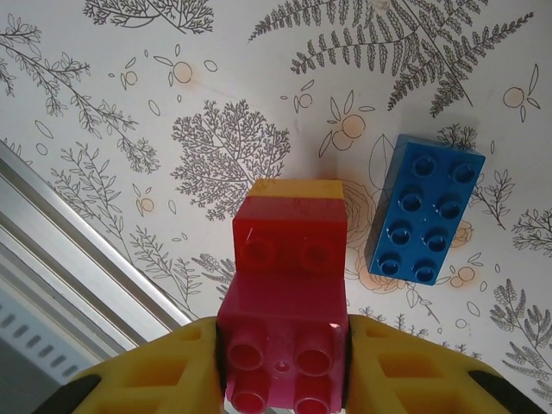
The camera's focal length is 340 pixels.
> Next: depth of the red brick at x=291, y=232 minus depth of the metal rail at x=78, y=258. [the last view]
-4.3 inches
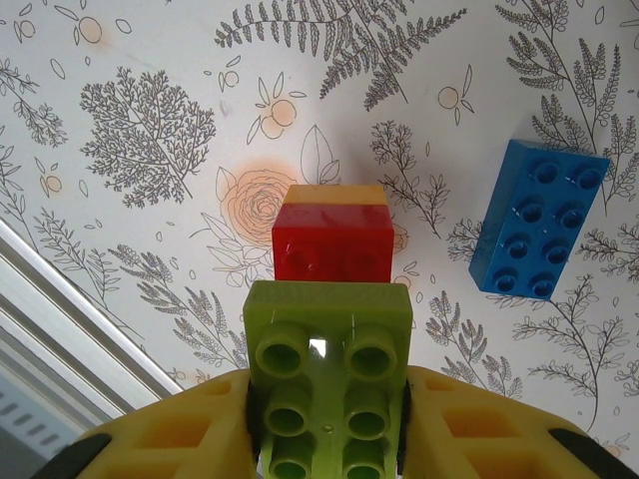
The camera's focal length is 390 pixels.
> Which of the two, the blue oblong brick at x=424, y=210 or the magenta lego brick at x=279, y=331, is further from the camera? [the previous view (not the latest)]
The blue oblong brick
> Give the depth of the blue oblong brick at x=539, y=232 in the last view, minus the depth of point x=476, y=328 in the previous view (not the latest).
-1.1 inches
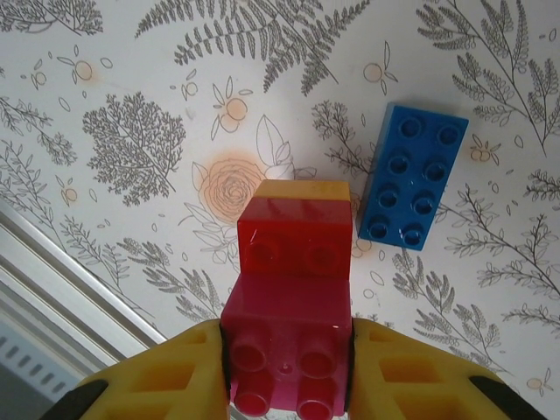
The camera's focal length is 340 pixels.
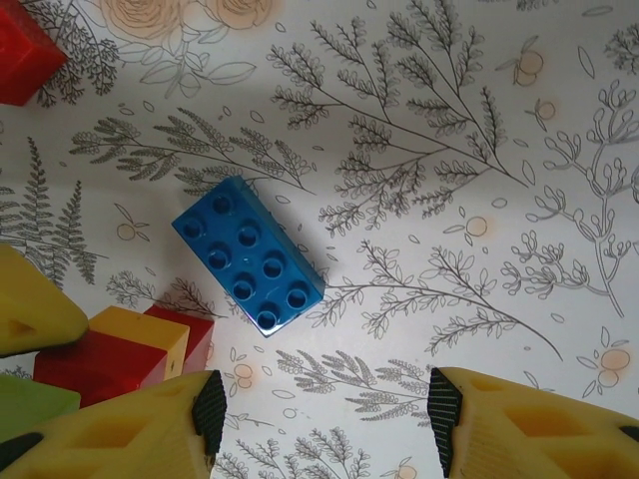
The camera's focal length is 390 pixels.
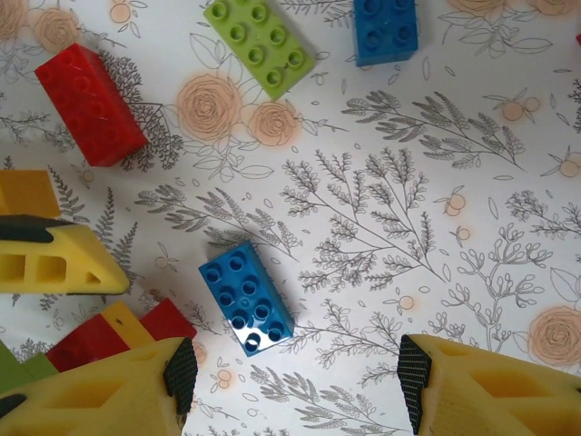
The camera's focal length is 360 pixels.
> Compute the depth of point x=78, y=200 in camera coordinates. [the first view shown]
7.4 inches
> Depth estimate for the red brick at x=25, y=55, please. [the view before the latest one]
5.8 inches
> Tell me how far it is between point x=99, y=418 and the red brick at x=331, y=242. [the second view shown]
9.3 inches
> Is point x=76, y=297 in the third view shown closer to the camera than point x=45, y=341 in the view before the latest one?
No
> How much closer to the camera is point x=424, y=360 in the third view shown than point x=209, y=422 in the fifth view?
6.9 inches
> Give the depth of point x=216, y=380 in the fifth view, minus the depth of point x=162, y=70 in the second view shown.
3.3 inches
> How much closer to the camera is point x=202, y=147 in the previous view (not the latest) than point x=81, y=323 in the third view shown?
2.7 inches
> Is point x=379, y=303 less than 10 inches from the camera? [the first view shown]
Yes
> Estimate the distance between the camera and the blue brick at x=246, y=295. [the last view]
8.3 inches
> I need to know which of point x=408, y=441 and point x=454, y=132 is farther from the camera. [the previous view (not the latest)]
Point x=408, y=441
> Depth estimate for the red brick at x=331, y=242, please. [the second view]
4.1 inches
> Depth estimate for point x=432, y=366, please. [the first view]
2.7 inches
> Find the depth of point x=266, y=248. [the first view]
3.8 inches
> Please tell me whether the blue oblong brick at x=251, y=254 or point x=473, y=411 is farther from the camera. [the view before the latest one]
The blue oblong brick at x=251, y=254
